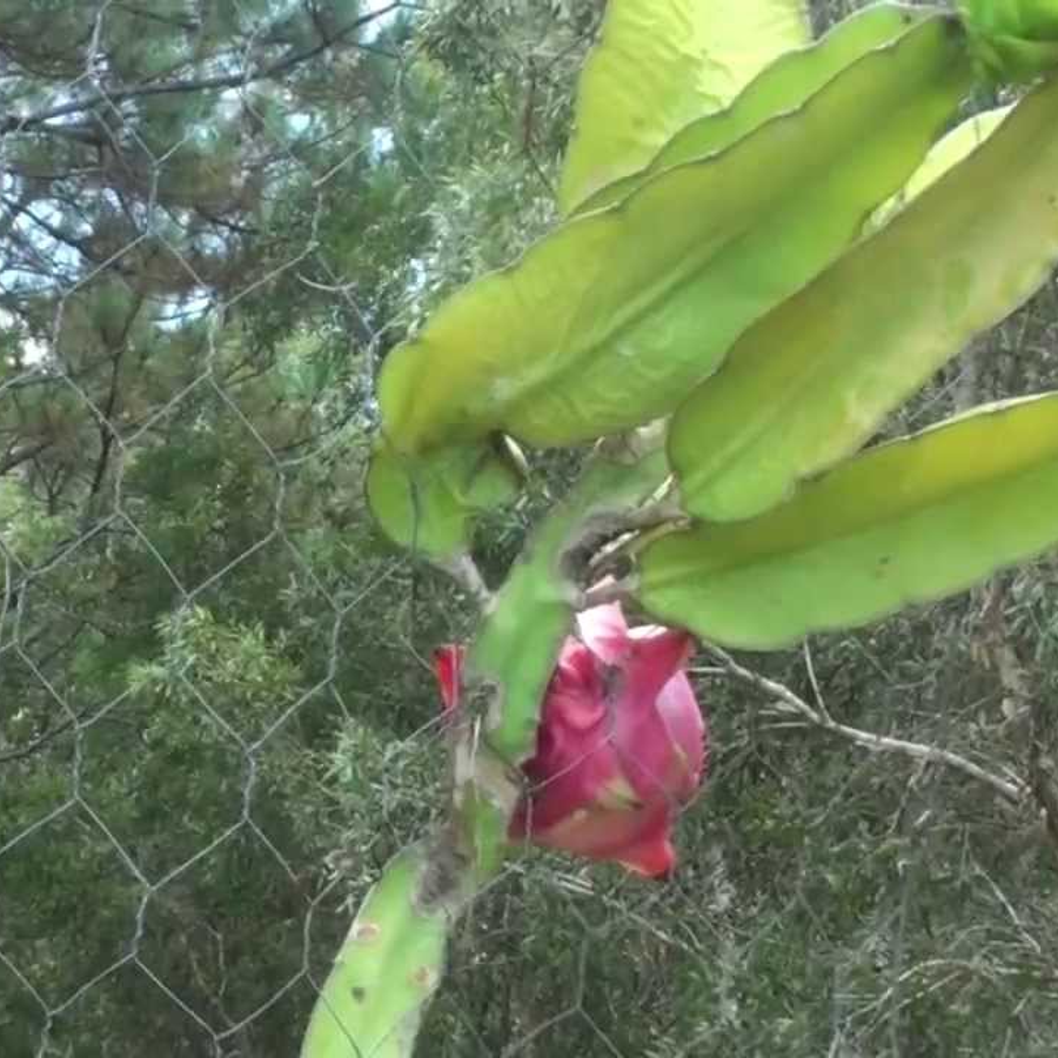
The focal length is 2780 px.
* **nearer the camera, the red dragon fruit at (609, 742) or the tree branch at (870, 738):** The red dragon fruit.
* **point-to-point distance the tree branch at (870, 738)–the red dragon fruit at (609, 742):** 71.2 cm.
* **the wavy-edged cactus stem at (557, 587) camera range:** 103.6 cm.
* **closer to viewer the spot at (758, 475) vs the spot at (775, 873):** The spot at (758, 475).
